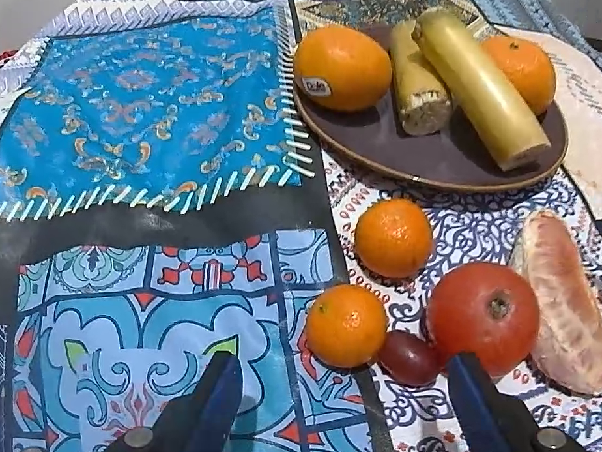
What's the small mandarin's width?
1: 2.4 inches
2: 1.3 inches
3: 4.5 inches
4: 0.7 inches
2
Tell which is farther away: the small mandarin or the brown plate.
1: the brown plate
2: the small mandarin
1
The brown plate seen at (x=346, y=142) to the patchwork tablecloth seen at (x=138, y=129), how far?
1: 5.3 inches
2: 11.3 inches
1
How far are the sticker seen at (x=316, y=86) and the small mandarin seen at (x=346, y=325) from each other?
1: 1.8 inches
2: 5.7 inches
3: 3.2 inches
2
